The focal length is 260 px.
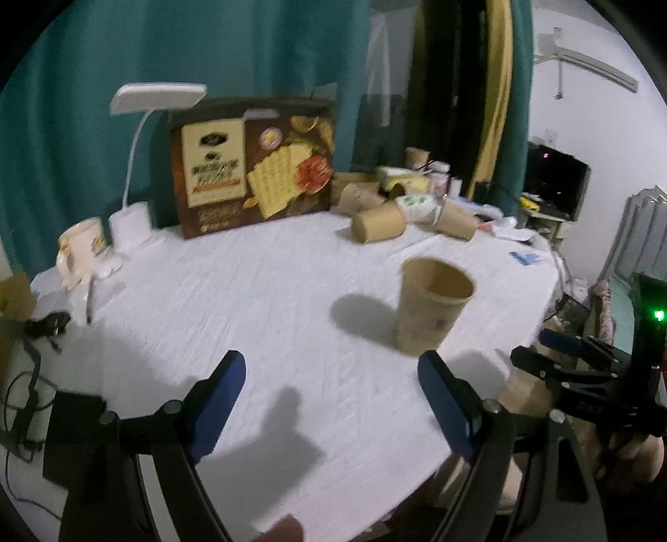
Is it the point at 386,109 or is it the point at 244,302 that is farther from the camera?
the point at 386,109

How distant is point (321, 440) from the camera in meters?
0.171

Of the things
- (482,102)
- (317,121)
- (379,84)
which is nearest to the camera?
(317,121)

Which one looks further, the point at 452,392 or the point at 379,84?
the point at 379,84

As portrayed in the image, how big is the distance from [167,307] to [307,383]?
20.0 cm

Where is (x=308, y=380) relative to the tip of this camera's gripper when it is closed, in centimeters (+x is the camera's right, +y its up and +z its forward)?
(-1.9, -5.0, 8.7)

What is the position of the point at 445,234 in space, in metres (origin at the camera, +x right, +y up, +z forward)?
(0.248, 0.108, 0.509)

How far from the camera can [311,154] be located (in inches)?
18.49

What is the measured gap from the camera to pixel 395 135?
4.031ft

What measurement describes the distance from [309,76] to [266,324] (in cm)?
56.3

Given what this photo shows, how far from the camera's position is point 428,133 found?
108.7 centimetres

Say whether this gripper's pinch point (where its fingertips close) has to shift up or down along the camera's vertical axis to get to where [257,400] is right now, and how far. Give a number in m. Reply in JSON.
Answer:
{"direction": "down", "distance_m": 0.063}

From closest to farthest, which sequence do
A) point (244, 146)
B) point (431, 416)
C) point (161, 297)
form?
point (431, 416) → point (161, 297) → point (244, 146)

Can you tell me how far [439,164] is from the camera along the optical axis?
2.216ft

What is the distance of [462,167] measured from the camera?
3.426ft

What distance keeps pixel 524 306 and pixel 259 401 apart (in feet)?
1.288

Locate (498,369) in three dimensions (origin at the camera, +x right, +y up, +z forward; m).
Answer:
(0.186, -0.094, 0.229)

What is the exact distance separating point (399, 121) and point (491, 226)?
0.992 metres

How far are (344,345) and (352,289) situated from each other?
0.095 m

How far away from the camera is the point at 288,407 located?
0.192m

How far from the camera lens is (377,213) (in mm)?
422

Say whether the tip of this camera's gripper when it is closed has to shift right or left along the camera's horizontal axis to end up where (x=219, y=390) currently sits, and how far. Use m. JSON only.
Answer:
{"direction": "left", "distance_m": 0.041}

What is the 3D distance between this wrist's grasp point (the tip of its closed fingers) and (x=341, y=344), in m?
0.129

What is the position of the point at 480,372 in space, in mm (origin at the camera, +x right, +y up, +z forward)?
(157, -93, 226)

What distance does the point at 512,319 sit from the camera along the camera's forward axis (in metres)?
0.296

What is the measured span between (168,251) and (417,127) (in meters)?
1.296

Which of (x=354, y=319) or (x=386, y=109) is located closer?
(x=354, y=319)
